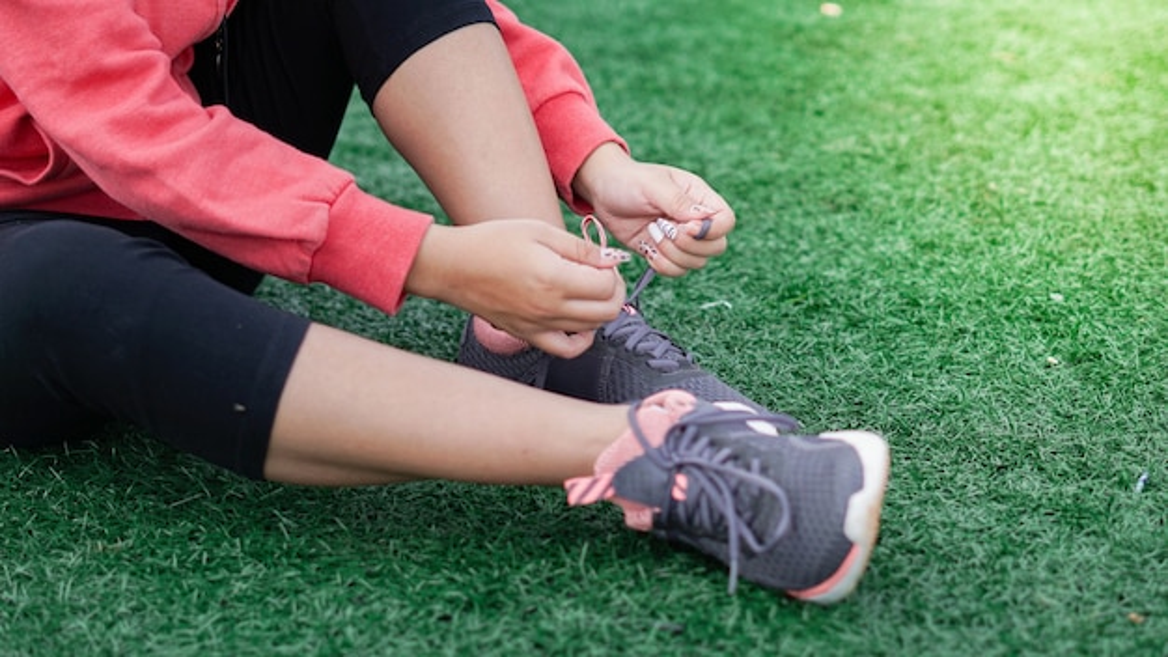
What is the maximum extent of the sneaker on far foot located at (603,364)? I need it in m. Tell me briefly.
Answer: Roughly 0.26 m at its longest.
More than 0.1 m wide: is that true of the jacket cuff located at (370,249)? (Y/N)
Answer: N.
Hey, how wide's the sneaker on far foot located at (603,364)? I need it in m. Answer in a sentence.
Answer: It's about 0.10 m across.
